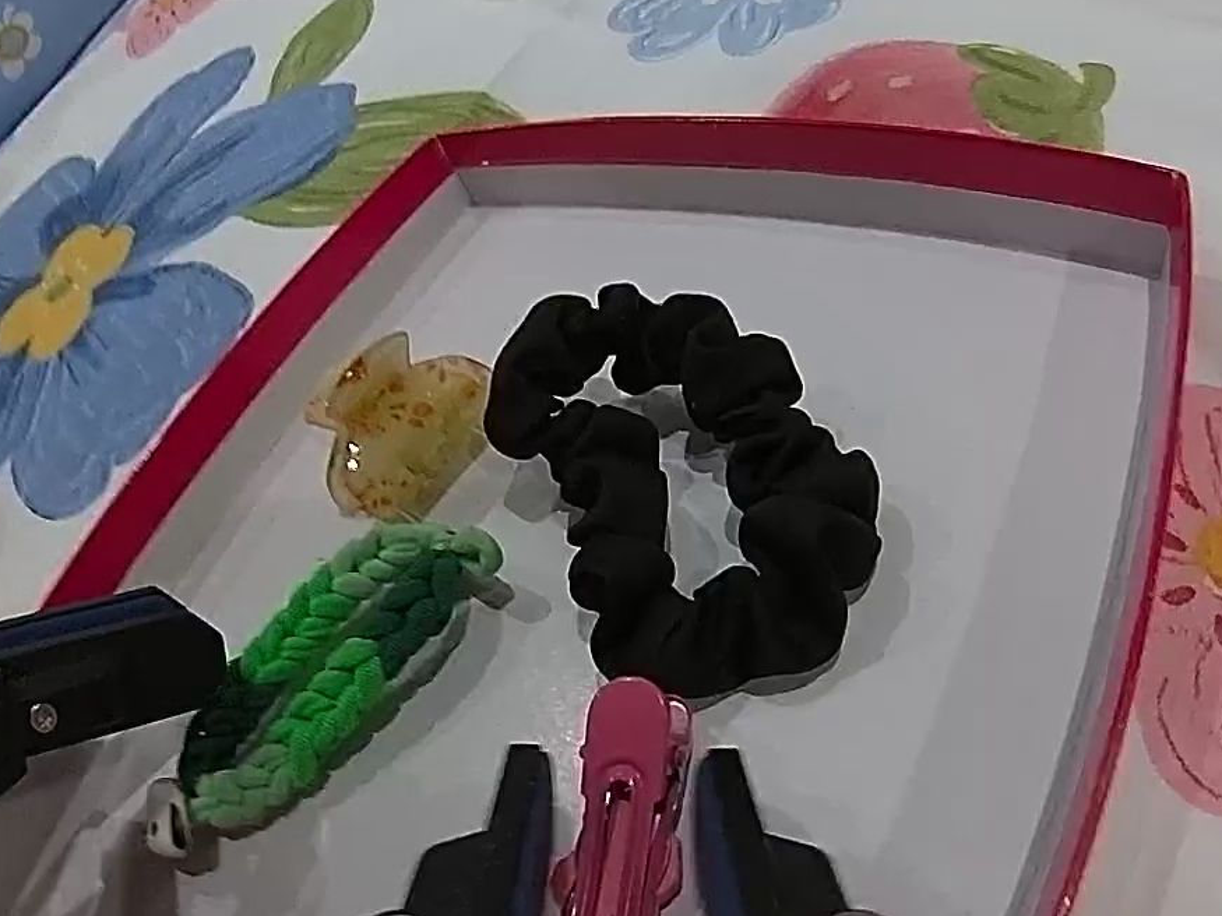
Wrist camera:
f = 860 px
> When the black scrunchie is moved to the clip, does it go right or left in the photo?
Left
> Is the black scrunchie too wide for the jaws at an opening of 3 cm?
Yes
> Considering only the image's vertical axis, to reach the black scrunchie, which way does the clip need to move?
Up
